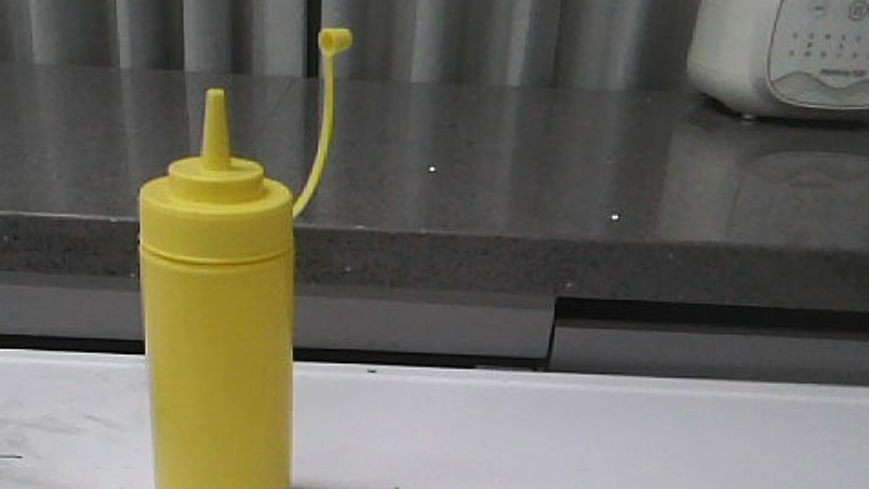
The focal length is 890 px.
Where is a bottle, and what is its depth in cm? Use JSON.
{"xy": [215, 219], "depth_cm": 33.2}
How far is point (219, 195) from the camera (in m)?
0.34
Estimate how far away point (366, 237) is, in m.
0.56
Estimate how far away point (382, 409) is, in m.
0.54
